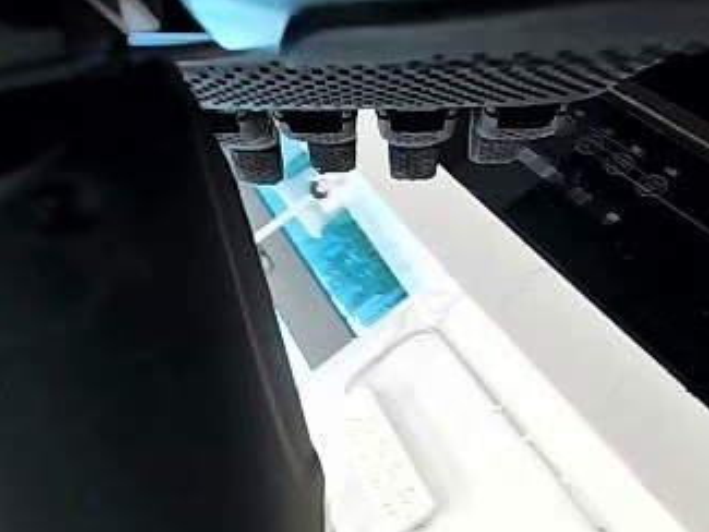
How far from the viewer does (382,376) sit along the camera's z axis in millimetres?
998

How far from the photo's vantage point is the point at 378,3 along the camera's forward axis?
52 millimetres

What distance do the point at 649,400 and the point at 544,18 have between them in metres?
0.247

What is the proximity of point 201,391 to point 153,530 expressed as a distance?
1.3cm

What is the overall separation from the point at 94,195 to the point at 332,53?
2.7 centimetres

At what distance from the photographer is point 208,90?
0.086m

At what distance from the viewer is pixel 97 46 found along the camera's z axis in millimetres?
51

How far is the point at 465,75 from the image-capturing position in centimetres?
8.0

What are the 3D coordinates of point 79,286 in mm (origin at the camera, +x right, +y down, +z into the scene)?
(-21, 2, 49)

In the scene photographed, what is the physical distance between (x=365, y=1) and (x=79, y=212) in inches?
1.04

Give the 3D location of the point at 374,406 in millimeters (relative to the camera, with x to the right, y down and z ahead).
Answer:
(26, 204, 951)

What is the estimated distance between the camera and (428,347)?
99.0 centimetres

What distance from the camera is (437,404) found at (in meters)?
0.925

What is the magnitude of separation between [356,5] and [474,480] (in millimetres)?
850

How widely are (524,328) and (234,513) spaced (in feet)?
0.874

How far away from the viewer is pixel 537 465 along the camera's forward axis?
809 mm

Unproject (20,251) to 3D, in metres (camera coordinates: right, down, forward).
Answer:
(-0.024, -0.001, 0.048)

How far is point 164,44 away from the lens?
67mm
